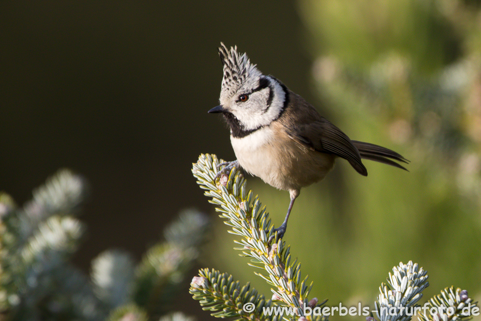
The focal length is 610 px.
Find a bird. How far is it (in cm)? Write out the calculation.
Location: (283, 133)
Edges: (221, 87), (405, 169)
Size in pixels = √((405 - 221)² + (169 - 87)²) = 201 px
Physical size ≈ 10.6 cm
Distance from the camera = focal length · physical size / size in pixels = 610 · 10.6 / 201 = 32.2 cm
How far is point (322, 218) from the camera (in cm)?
33.4
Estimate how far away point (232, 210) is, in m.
0.248
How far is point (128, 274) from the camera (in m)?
0.296
